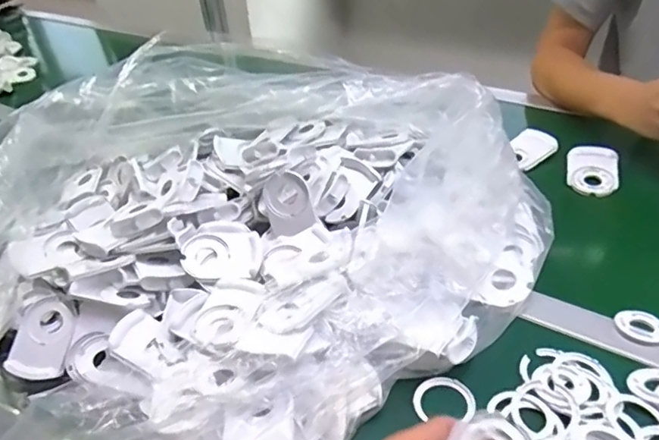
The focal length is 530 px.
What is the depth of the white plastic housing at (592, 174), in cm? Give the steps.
Edge pixels: (566, 172), (619, 172)
True size: about 6.8 cm
Size in the image = 619 - 566 = 53 px
Distance = focal length * true size / size in the image = 530 * 6.8 / 53 = 68.0 cm
